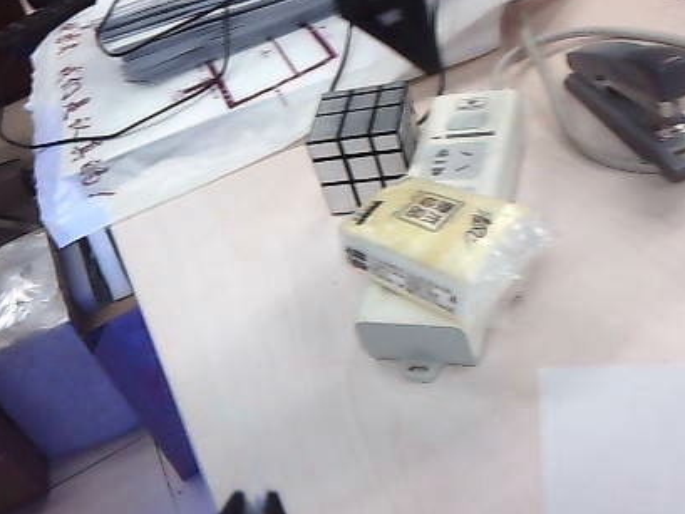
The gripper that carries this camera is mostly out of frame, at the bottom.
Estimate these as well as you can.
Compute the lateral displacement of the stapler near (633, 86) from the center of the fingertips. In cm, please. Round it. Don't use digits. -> Right by eighteen centimetres
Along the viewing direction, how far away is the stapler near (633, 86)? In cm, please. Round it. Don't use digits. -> Forty-three centimetres
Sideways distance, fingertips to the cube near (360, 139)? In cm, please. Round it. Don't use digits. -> Right by two centimetres
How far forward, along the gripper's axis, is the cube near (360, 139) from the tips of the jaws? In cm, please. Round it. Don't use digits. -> Thirty-four centimetres
